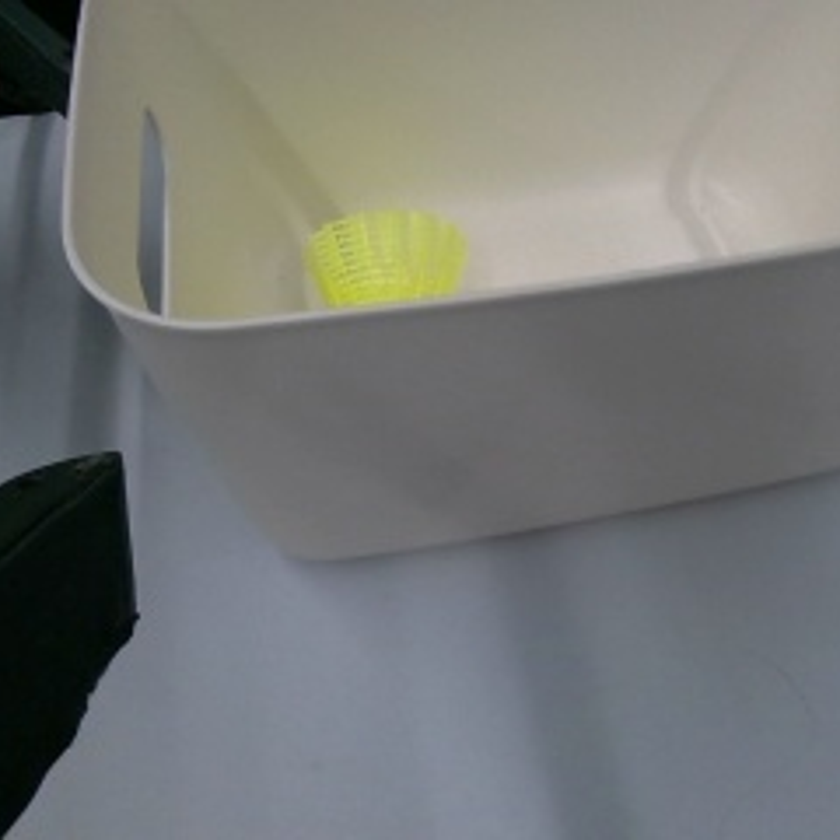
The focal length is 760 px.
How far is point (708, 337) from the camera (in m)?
0.172
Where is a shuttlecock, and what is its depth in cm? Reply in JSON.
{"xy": [386, 257], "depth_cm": 32.9}
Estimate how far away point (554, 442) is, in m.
0.207
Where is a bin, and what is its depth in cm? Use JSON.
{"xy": [596, 404], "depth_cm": 19.2}
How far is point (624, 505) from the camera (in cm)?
26.3
